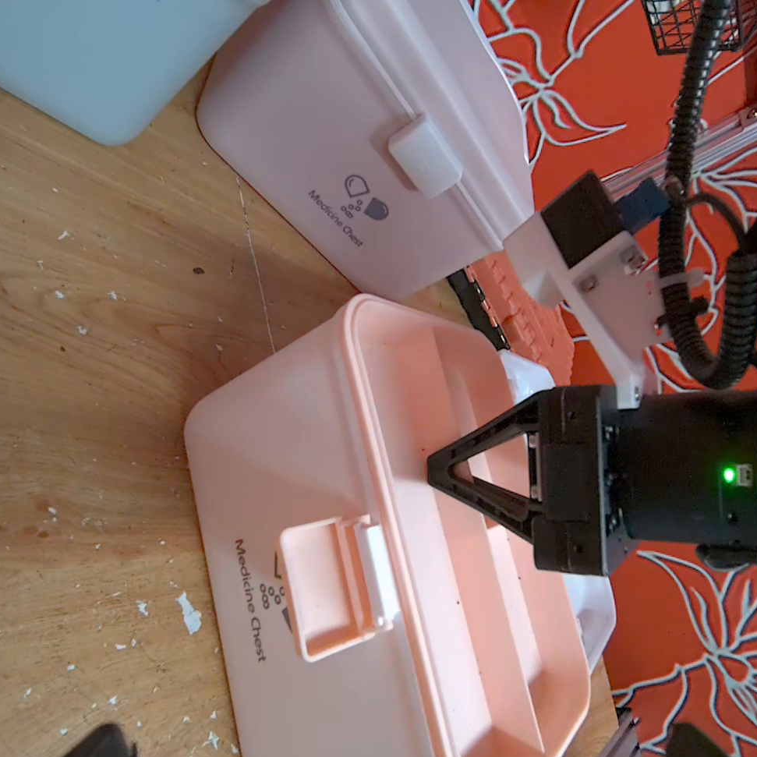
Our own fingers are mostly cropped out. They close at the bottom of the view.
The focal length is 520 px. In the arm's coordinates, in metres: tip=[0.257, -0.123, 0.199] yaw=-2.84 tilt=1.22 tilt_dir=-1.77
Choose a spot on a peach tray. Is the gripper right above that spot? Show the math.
Peach tray: pixel (452, 567)
Going straight down, the gripper lands at: (7, 754)
Offset right in the picture ~ 0.147 m
Offset up in the picture ~ 0.082 m
Picture right, in the arm's axes = (cos(yaw), sin(yaw)) = (cos(-2.84), sin(-2.84)) = (-0.955, -0.297)
Picture up, in the arm's axes = (-sin(yaw), cos(yaw)) = (0.297, -0.955)
Move = offset right * picture right + offset up * picture up = 0.147 * (-0.955, -0.297) + 0.082 * (0.297, -0.955) = (-0.116, -0.122) m
Goal = tip + move = (0.257, -0.123) + (-0.116, -0.122) = (0.141, -0.245) m
Distance to move = sqrt((-0.116)**2 + (-0.122)**2) = 0.168 m
Lined up (within 0.02 m)? 0.168 >= 0.02, so no
